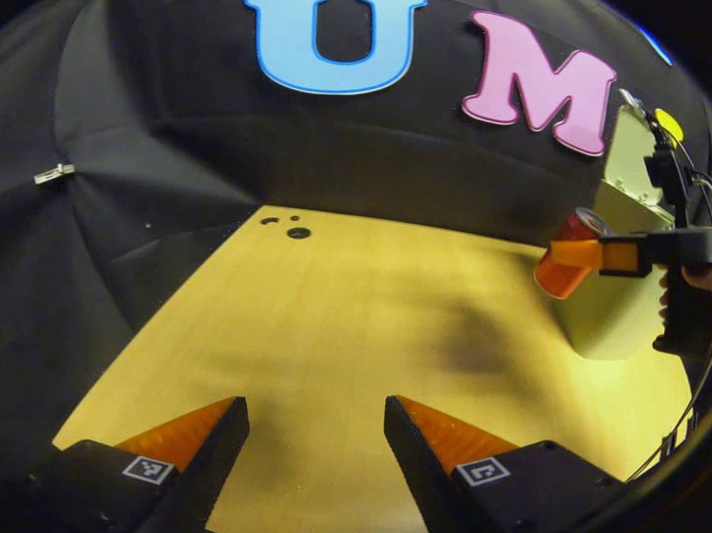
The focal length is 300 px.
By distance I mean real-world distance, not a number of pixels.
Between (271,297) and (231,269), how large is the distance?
0.399 feet

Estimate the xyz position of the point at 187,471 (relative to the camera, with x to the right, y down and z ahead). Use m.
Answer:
(-0.053, 0.080, 0.064)

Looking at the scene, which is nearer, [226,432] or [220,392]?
[226,432]

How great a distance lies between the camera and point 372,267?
567mm

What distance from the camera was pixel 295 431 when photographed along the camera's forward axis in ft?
0.854

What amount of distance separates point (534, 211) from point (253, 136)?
2.200 feet

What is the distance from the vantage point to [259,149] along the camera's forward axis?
1.916ft

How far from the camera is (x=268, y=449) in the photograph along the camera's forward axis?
0.235 m

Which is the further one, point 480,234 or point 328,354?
point 480,234

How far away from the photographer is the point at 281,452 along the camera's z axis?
9.22 inches

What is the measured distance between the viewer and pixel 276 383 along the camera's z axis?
0.314 metres

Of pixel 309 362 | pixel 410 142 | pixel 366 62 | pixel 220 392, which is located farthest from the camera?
pixel 410 142

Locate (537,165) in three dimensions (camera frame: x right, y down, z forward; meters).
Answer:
(0.404, -0.245, 0.516)

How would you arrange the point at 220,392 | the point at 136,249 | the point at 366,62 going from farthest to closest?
1. the point at 136,249
2. the point at 366,62
3. the point at 220,392

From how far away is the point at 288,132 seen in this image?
549 millimetres

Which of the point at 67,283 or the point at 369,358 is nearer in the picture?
the point at 369,358

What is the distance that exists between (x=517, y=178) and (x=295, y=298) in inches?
21.47

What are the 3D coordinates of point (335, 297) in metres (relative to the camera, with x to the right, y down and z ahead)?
(-0.032, 0.058, 0.476)

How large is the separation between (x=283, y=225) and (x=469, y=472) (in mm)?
689

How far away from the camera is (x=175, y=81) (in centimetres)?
42.8

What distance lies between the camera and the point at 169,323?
0.365 m

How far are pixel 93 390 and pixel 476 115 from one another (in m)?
0.806

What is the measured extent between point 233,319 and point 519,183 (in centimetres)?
64.7
